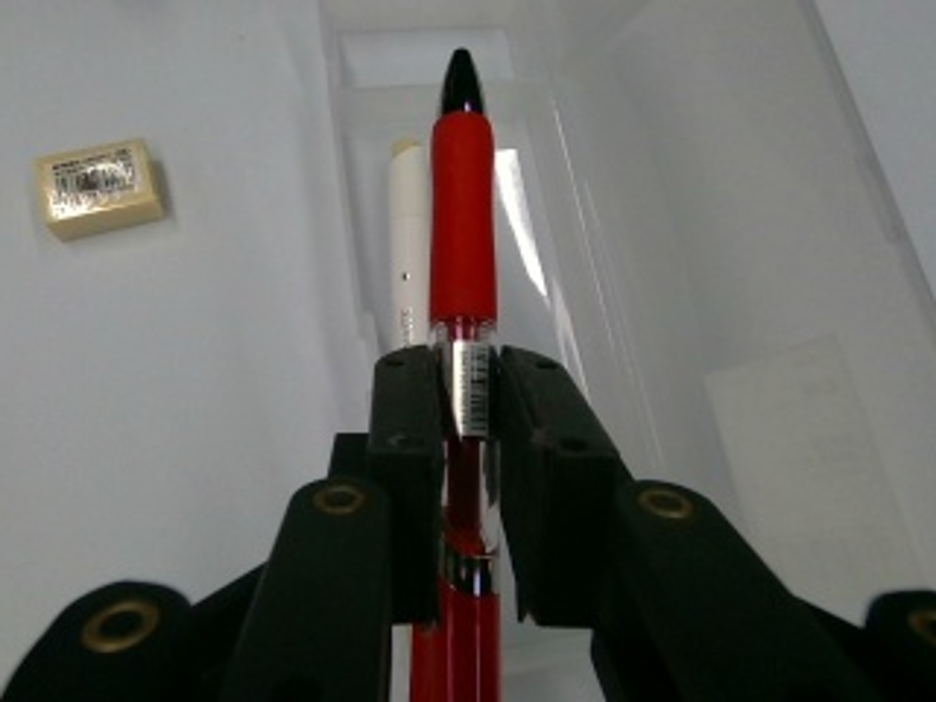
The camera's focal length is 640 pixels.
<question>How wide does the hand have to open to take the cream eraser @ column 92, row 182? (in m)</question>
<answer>0.033</answer>
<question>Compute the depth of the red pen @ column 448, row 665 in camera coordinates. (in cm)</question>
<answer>8.2</answer>
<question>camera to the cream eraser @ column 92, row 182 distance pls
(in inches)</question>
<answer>7.4</answer>
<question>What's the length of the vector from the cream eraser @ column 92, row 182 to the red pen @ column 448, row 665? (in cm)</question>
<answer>17.0</answer>
